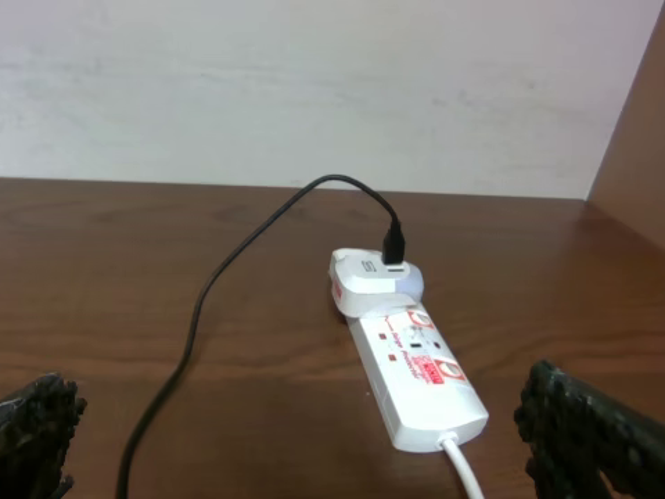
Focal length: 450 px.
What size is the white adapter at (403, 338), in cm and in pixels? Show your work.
Real size: about 15.5 cm
Endpoints: (368, 251), (447, 446)
Apparent size = sqrt((447 - 368)^2 + (446 - 251)^2) = 210 px
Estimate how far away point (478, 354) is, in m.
0.369
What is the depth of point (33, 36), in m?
0.502
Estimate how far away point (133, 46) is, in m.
0.519
